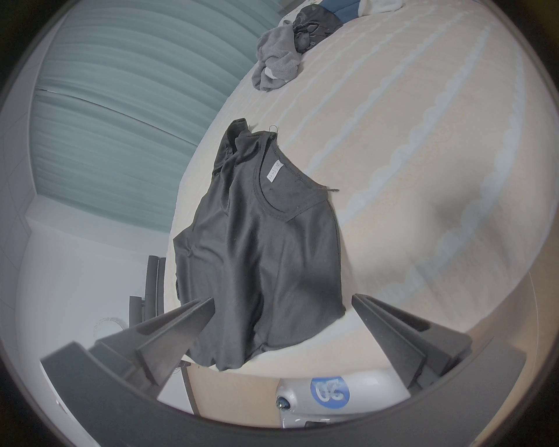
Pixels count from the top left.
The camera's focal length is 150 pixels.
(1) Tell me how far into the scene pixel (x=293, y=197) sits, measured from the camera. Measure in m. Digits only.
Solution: 0.178
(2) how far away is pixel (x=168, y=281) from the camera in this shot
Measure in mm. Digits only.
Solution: 642
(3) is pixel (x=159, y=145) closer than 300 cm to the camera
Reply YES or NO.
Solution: YES
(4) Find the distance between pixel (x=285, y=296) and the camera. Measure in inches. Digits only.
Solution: 5.5
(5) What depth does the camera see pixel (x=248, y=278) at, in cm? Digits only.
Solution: 17.8
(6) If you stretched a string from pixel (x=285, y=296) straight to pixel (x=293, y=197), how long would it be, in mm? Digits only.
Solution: 110
